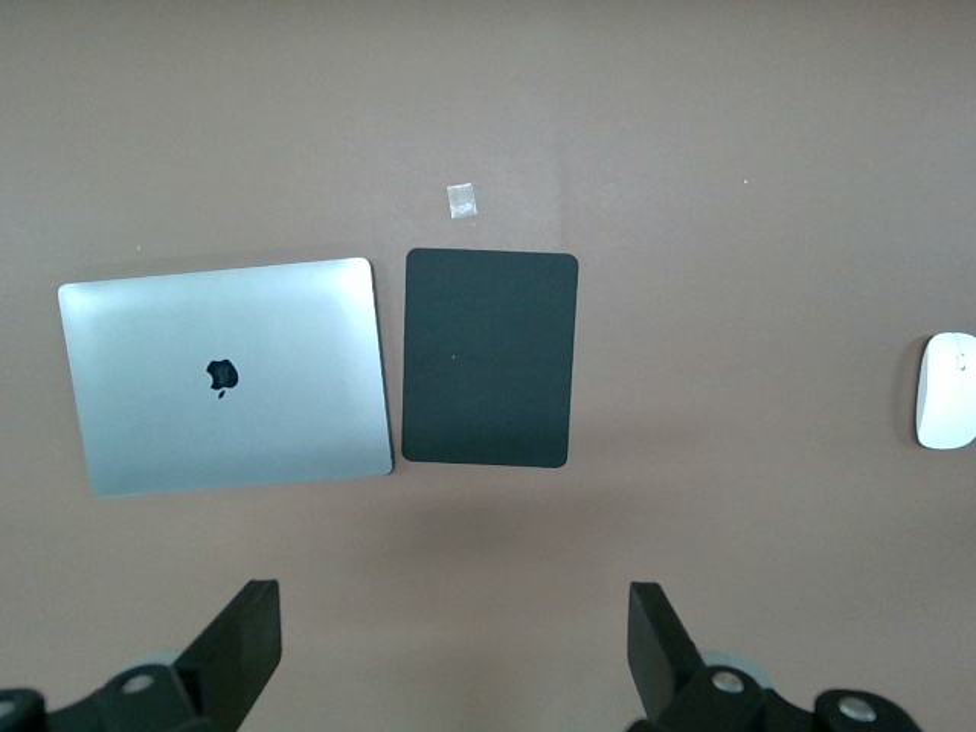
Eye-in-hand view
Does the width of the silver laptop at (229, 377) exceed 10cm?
yes
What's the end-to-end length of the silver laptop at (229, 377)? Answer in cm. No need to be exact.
30
